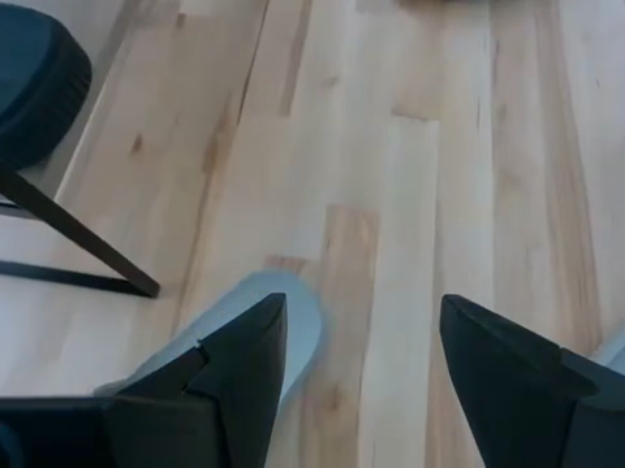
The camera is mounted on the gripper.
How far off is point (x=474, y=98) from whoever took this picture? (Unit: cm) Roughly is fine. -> 38
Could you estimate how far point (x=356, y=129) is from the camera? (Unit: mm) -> 367
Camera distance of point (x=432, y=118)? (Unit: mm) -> 369
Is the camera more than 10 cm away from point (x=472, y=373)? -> no
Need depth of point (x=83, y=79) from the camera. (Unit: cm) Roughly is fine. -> 18
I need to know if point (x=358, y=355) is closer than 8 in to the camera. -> no
